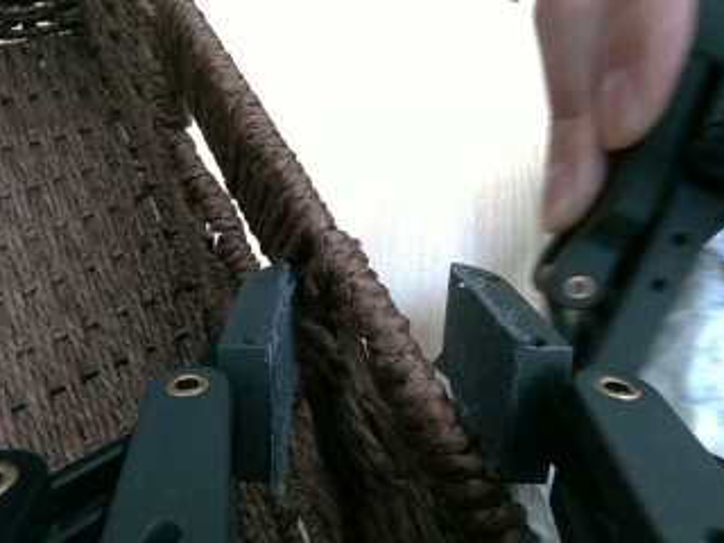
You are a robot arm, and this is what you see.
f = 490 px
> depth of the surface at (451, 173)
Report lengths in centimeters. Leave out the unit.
28.0
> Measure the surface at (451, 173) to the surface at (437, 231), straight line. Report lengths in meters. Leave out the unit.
0.043
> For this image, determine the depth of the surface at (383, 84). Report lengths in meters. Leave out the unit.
0.306
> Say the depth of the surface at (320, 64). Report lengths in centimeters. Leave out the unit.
30.3
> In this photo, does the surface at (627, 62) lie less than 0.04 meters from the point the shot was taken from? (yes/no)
no
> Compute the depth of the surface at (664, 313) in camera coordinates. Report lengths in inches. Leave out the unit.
4.3
